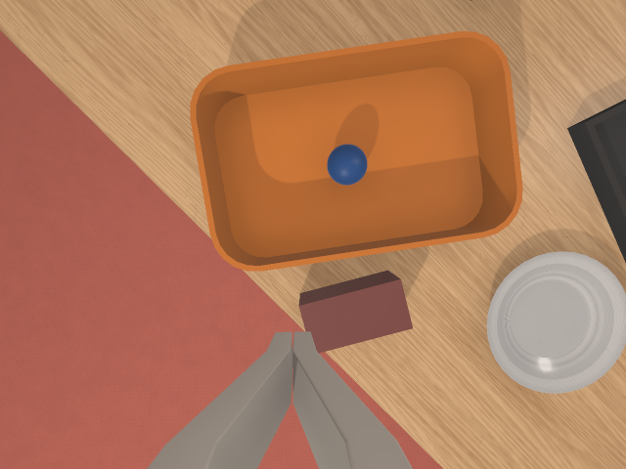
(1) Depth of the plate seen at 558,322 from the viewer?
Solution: 37.6 cm from the camera.
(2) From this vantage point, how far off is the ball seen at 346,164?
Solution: I'd estimate 31.9 cm.
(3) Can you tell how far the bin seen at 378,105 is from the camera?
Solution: Close to 35.8 cm.
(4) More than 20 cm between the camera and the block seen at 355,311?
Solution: Yep.
